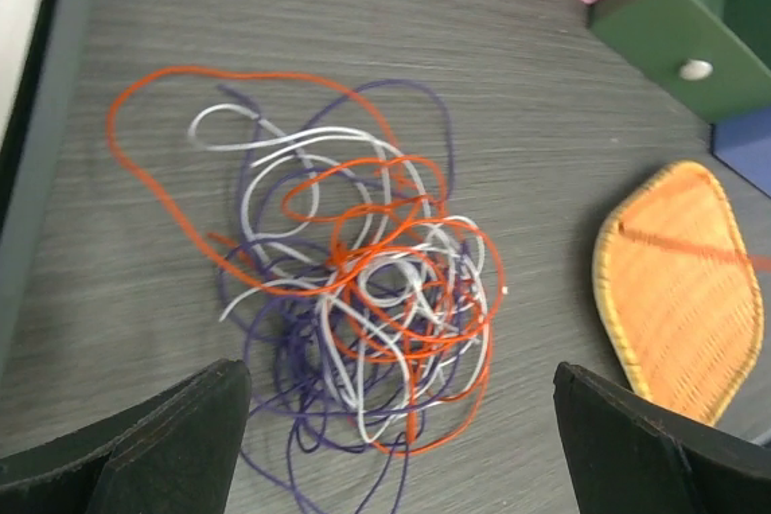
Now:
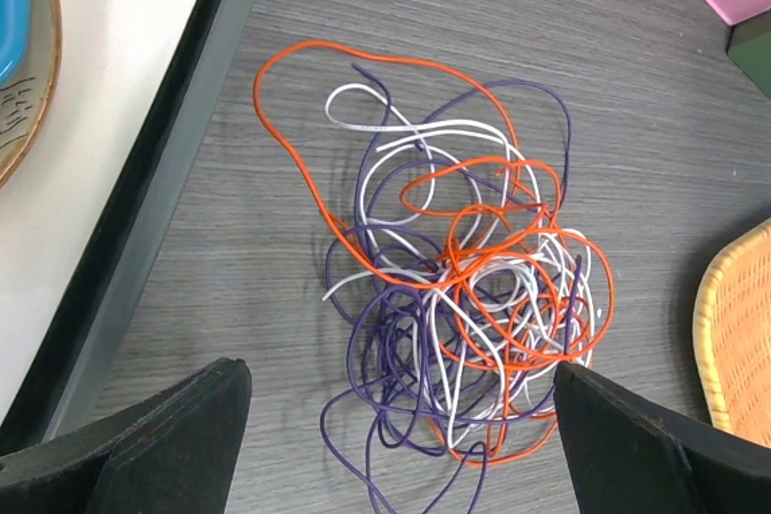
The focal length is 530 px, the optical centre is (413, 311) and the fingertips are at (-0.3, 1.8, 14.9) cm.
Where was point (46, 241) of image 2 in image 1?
out of view
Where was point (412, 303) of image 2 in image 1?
[308, 310]
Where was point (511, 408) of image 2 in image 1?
[428, 395]
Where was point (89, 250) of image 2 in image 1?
out of view
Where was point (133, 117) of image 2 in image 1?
out of view
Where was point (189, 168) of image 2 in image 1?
[42, 213]
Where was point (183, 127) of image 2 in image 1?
[32, 171]
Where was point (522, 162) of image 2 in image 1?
[401, 158]
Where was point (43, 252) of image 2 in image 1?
out of view
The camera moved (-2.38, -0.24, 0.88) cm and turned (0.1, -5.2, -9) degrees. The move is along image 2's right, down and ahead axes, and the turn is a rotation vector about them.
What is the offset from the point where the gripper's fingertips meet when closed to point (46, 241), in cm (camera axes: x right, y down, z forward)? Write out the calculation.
In image 1: out of view, so can't triangulate
Depth by eye ≈ 15.9 cm
Right of the camera ≈ -11.2 cm
Down from the camera ≈ -2.1 cm
From the fingertips = (right, down, depth) - fingertips = (-11.2, -2.1, 15.9) - (-0.3, 1.8, 14.9) = (-10.9, -3.9, 1.0) cm
Between the fingers? no
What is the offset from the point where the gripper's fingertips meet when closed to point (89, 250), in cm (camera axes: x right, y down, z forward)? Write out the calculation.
In image 1: out of view, so can't triangulate
Depth by eye ≈ 16.6 cm
Right of the camera ≈ -10.3 cm
Down from the camera ≈ -1.9 cm
From the fingertips = (right, down, depth) - fingertips = (-10.3, -1.9, 16.6) - (-0.3, 1.8, 14.9) = (-10.0, -3.7, 1.7) cm
Between the fingers? no
